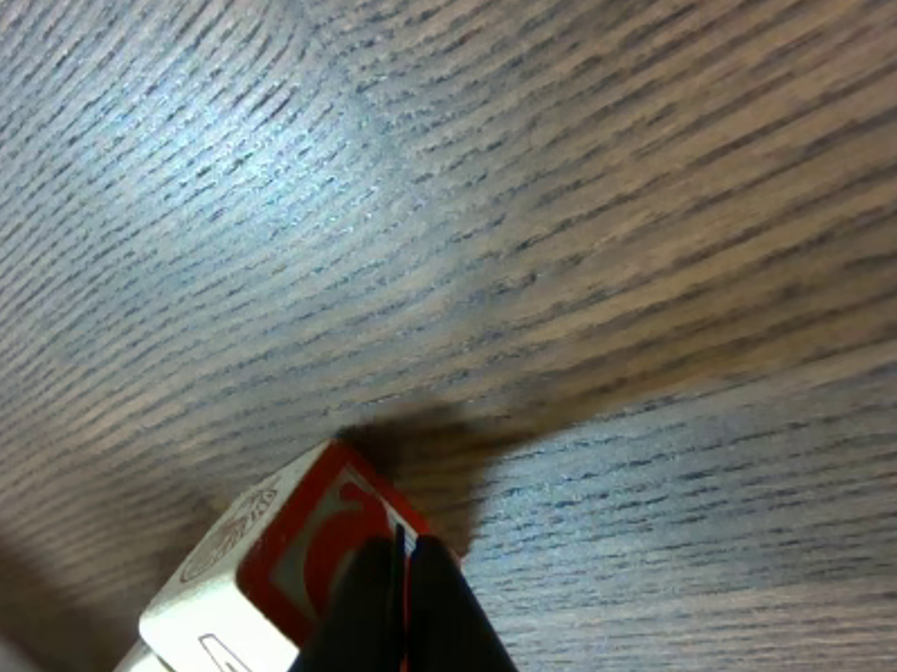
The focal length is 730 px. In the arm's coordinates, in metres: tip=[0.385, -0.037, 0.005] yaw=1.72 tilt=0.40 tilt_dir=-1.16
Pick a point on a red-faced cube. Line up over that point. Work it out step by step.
Red-faced cube: pixel (228, 619)
Where the gripper would land: (445, 486)
Error right in the image ≈ -0.018 m
Error up in the image ≈ -0.003 m
Image right, in the arm's axes = (cos(yaw), sin(yaw)) = (cos(1.72), sin(1.72)) = (-0.149, 0.989)
Image up, in the arm's axes = (-sin(yaw), cos(yaw)) = (-0.989, -0.149)
Move = error right × image right + error up × image up = -0.018 × (-0.149, 0.989) + (-0.003) × (-0.989, -0.149) = (0.006, -0.017) m
New position = tip + move = (0.385, -0.037) + (0.006, -0.017) = (0.391, -0.054) m
Length of the move = √(0.006² + (-0.017)²) = 0.018 m
Lined up before moving (within 0.02 m)? 0.018 < 0.02, so yes
